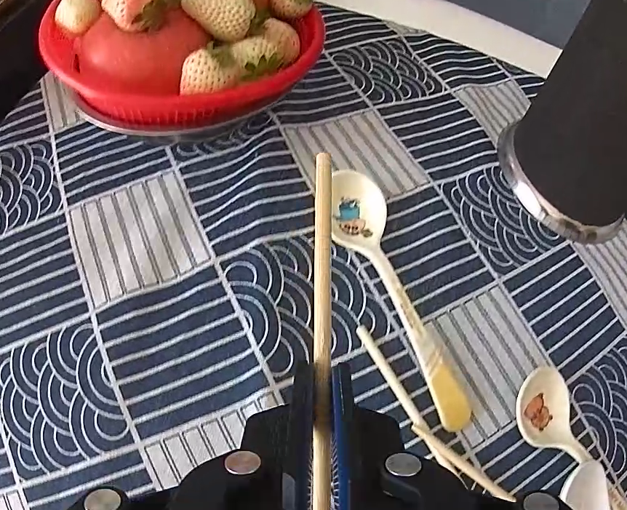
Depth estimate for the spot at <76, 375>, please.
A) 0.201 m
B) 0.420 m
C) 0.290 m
A
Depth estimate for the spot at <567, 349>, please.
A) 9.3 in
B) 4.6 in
A
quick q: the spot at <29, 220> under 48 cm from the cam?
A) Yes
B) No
A
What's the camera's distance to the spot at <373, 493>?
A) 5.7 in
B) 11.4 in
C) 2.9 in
C
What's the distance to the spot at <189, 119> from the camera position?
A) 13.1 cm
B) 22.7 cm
B
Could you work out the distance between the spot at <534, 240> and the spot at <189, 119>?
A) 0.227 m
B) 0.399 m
A
